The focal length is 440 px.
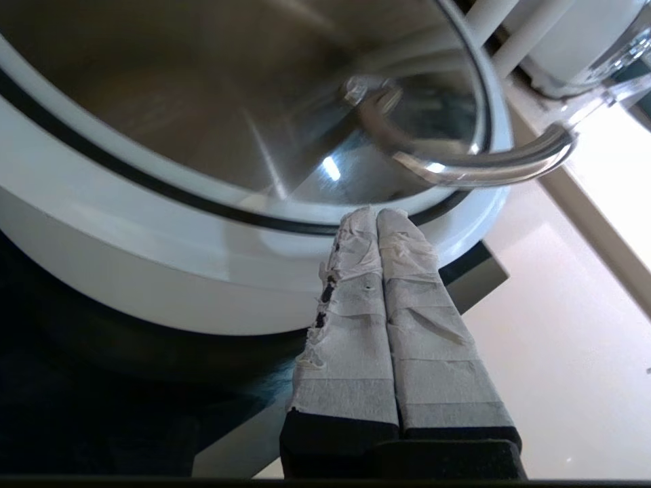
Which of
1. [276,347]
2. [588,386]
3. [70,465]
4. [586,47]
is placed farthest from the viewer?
[586,47]

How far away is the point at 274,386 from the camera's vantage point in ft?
0.911

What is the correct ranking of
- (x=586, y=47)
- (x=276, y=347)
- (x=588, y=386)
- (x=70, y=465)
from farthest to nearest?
(x=586, y=47)
(x=588, y=386)
(x=276, y=347)
(x=70, y=465)

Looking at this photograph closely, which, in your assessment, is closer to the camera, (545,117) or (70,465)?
(70,465)

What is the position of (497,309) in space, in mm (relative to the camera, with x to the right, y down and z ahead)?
(159, 60, 399)

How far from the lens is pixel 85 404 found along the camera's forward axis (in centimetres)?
23.2

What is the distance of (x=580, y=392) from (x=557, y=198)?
22.5 cm

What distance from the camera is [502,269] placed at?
16.53 inches

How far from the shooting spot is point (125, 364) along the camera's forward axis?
25.1 centimetres

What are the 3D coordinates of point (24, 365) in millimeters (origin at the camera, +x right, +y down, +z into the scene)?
(-156, 63, 231)

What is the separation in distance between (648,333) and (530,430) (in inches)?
8.20

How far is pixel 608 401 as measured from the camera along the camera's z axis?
382 millimetres

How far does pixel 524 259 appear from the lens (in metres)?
0.442

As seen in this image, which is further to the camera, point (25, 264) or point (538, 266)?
point (538, 266)

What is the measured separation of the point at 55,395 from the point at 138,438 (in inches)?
1.87

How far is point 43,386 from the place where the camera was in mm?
230

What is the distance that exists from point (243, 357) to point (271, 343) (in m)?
0.021

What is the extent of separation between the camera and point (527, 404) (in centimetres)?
35.5

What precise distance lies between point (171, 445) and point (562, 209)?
0.465 m

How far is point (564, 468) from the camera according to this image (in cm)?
33.2

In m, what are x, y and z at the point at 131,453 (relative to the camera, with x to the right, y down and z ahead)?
(-0.099, 0.108, 0.228)

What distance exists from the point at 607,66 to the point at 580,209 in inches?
10.19
